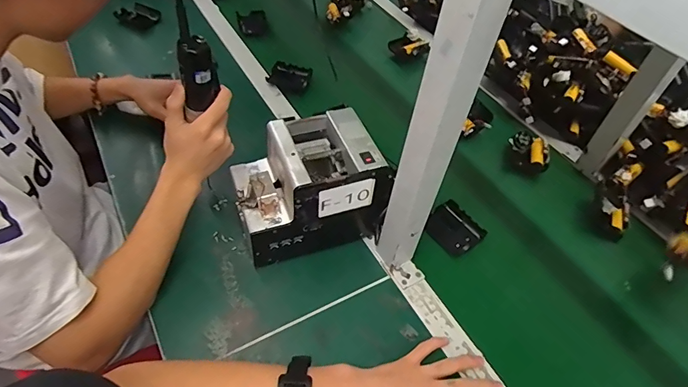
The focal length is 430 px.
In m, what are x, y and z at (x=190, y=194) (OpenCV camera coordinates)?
(-0.204, 0.001, 0.572)

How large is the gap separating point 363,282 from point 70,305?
0.340m

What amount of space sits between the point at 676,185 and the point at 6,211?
2.974 feet

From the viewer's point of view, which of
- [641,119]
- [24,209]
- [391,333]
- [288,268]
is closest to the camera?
[24,209]

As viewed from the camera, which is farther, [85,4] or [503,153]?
[503,153]

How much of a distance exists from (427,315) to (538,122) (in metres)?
0.485

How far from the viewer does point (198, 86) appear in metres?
0.529

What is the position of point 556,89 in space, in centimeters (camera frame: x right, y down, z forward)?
(40.0, -19.5, 81.2)

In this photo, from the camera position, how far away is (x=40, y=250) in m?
0.431

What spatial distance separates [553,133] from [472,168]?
0.185 m

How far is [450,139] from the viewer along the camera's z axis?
43.7 cm

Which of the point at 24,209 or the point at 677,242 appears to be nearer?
the point at 24,209

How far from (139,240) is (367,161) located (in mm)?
293

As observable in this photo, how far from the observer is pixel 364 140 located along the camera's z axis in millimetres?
558

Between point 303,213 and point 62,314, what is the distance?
275mm

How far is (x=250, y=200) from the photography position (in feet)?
1.855

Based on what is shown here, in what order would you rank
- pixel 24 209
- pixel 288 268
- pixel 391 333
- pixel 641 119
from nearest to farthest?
pixel 24 209, pixel 391 333, pixel 288 268, pixel 641 119

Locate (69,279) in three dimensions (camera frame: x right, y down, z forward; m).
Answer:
(-0.289, 0.091, 0.453)

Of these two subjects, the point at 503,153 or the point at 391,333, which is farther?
the point at 503,153

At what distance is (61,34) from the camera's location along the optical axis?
1.627 feet

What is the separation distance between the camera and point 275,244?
1.833 feet

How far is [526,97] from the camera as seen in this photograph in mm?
827

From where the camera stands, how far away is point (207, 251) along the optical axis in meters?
0.598
